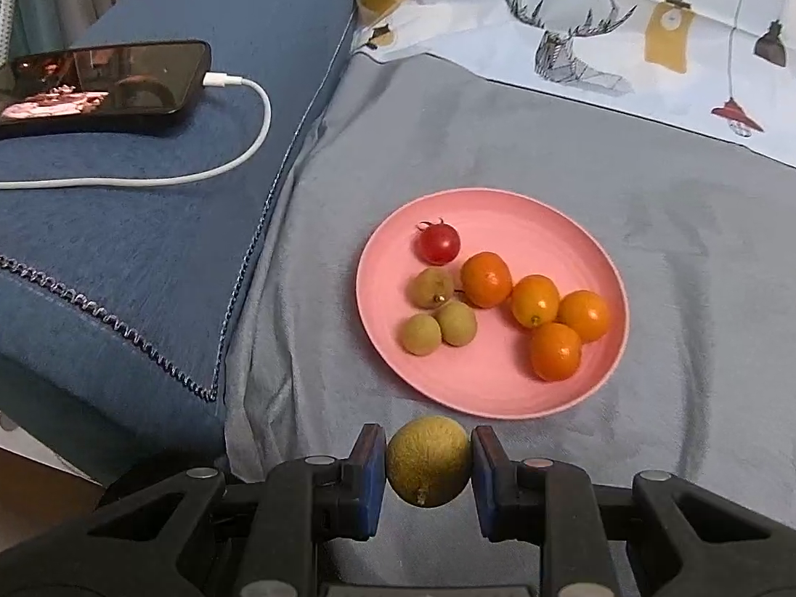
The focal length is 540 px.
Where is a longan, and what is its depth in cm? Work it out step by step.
Pixel: (429, 461)
Edges: (429, 415), (429, 508)
Span in the image = 508 - 415 = 93 px
Actual span: about 2.3 cm
Depth = focal length * actual span / span in the image = 540 * 2.3 / 93 = 13.4 cm
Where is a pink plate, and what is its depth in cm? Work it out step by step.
Pixel: (561, 381)
Edges: (368, 241), (616, 365)
Span in the image = sqrt((616 - 368)^2 + (365 - 241)^2) = 277 px
Actual span: about 20.0 cm
Depth = focal length * actual span / span in the image = 540 * 20.0 / 277 = 39.0 cm
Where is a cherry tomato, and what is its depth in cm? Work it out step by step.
Pixel: (438, 243)
Edges: (415, 244), (460, 244)
Span in the image = 460 - 415 = 45 px
Actual span: about 3.5 cm
Depth = focal length * actual span / span in the image = 540 * 3.5 / 45 = 42.0 cm
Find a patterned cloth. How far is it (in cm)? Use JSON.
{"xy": [663, 25], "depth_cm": 61.7}
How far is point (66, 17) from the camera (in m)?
0.600
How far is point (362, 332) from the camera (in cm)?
36.8
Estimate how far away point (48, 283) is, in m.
0.205
